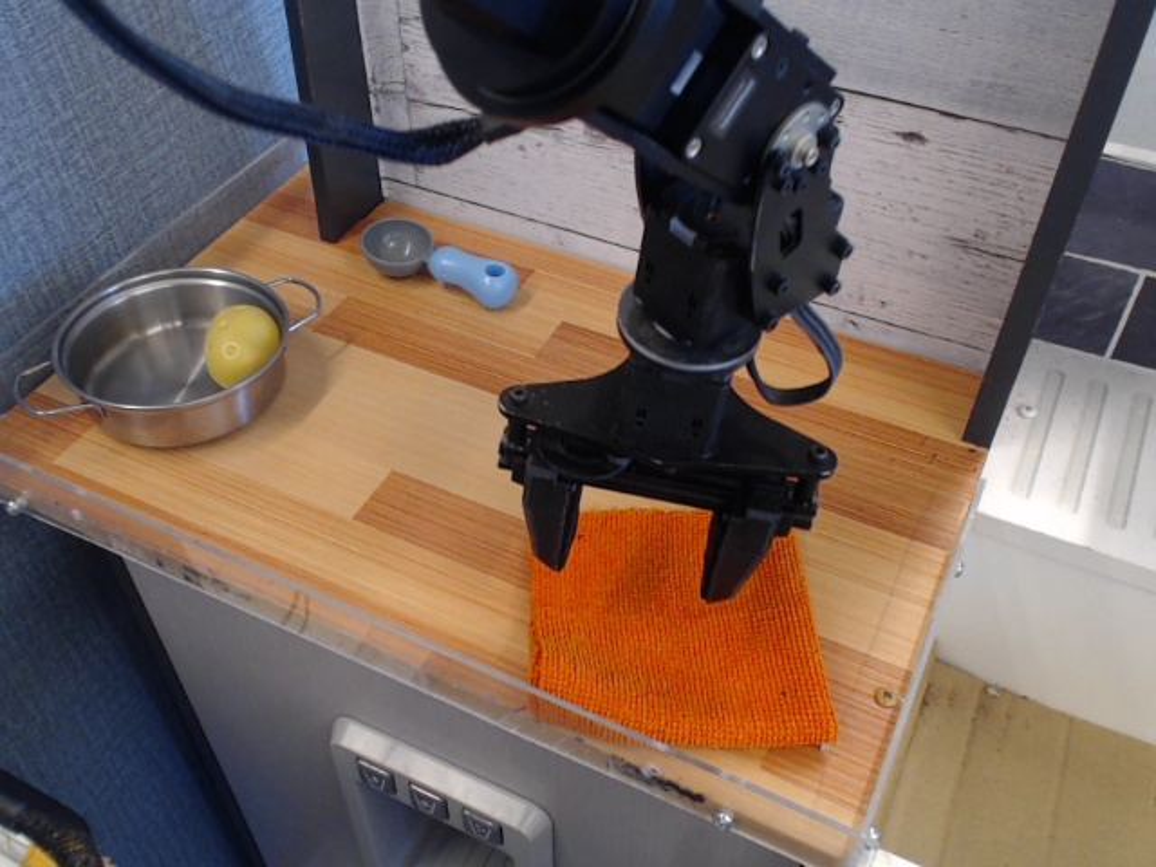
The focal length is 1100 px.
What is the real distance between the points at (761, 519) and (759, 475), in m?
0.013
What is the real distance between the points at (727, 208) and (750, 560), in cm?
12.2
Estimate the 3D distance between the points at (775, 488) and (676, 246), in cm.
9.5
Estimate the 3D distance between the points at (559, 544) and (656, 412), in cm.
6.9
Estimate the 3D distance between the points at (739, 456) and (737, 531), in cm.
2.7
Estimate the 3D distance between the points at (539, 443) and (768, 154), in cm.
13.0
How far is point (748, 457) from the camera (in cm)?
32.6
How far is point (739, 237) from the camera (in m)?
0.267
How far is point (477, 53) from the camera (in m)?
0.185
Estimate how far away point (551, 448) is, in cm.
33.9
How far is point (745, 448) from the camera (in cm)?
32.8
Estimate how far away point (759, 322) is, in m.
0.280
